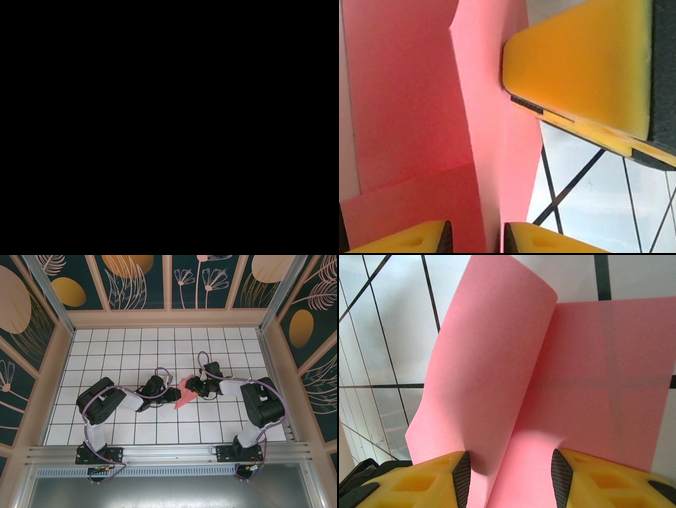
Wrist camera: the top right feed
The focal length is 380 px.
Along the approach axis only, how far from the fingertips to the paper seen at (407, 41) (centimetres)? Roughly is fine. 4
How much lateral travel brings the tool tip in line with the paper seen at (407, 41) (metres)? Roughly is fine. left 0.02
